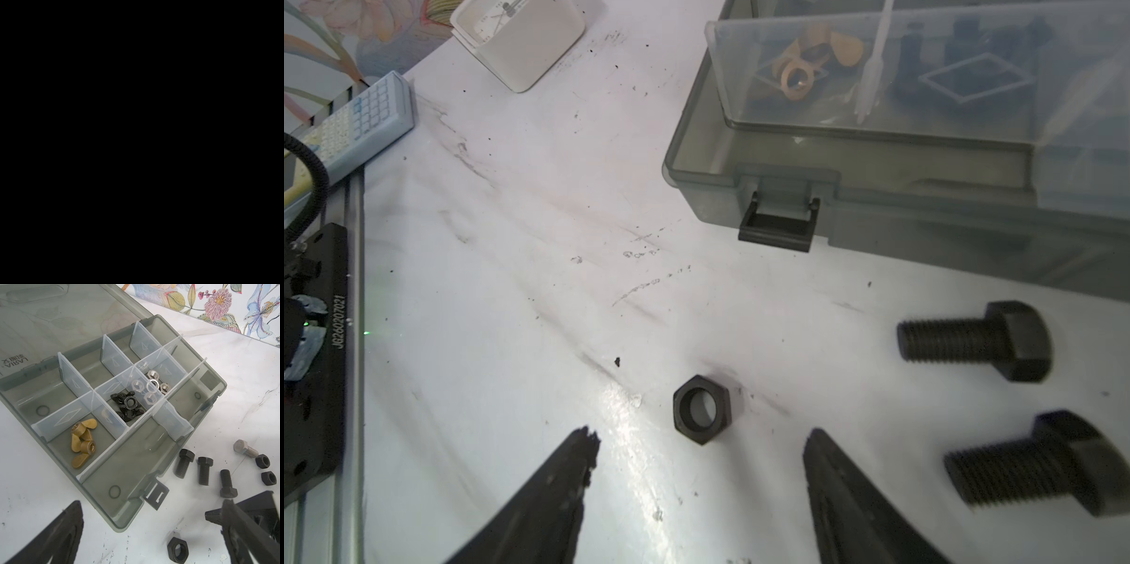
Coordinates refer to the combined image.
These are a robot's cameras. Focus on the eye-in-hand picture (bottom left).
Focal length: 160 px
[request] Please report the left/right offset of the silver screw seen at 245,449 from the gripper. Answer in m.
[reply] Probably 0.180 m to the right.
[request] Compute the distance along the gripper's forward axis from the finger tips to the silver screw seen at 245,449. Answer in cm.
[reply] Estimated 18.3 cm.
